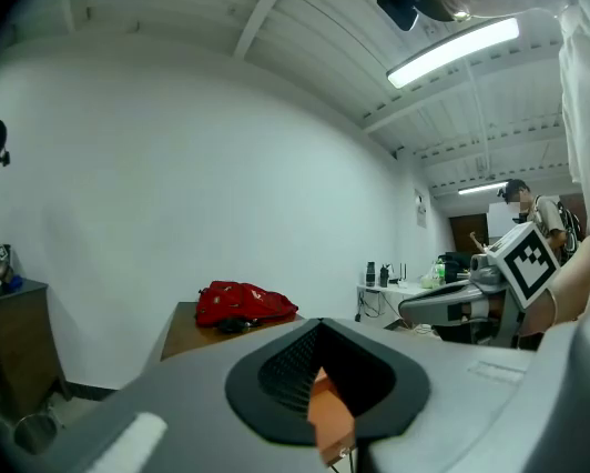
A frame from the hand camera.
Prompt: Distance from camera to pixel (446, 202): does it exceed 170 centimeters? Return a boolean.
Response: true

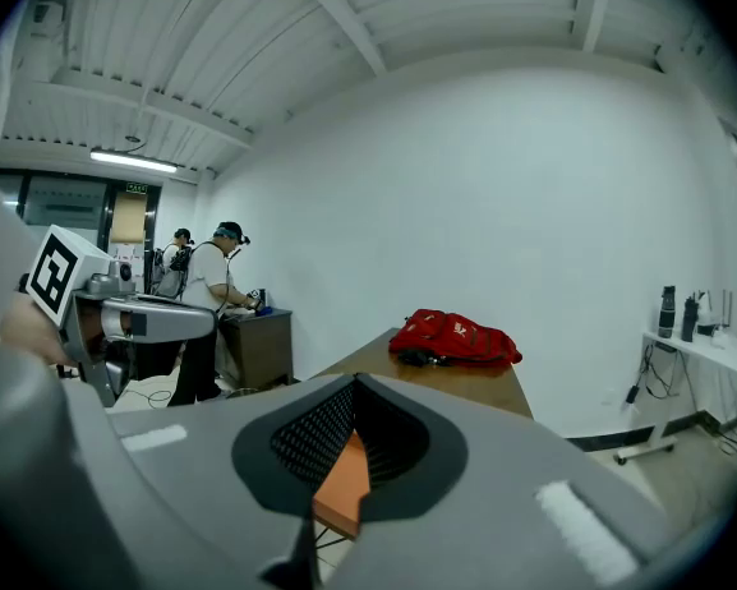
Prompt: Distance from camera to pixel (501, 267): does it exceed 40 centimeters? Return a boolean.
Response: true

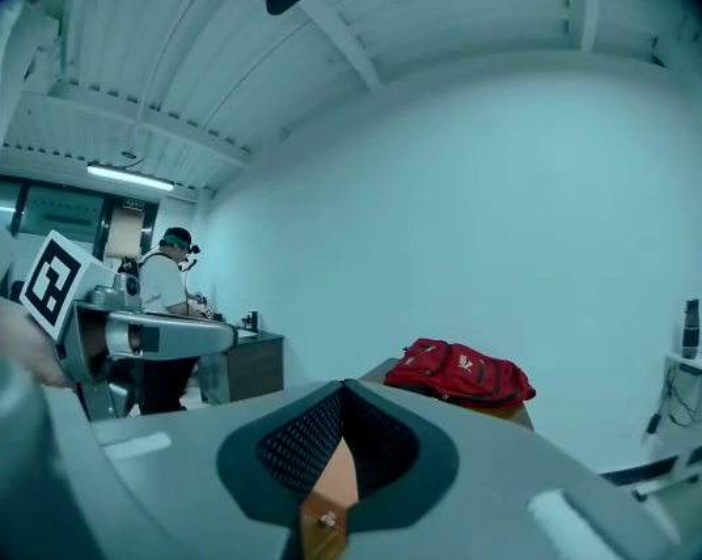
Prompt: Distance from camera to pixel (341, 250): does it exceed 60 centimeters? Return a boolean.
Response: true

